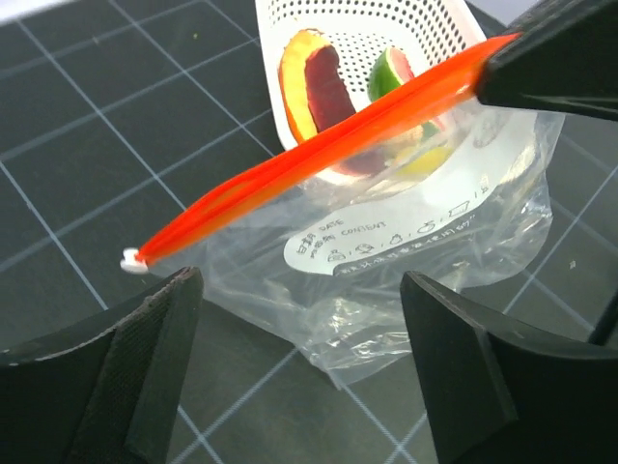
[request] Gripper needs to go left or right to reach the food at <314, 92>?
[A] right [B] left
[reply] A
[request] Left/right offset of the zipper at <319, 150> with respect to the end effector in m?
[reply] right: 0.007 meters
[request] Is the food at <314, 92> beyond where the jaws end up after a 0.13 meters advance along their pointing direction?
[A] No [B] Yes
[reply] B
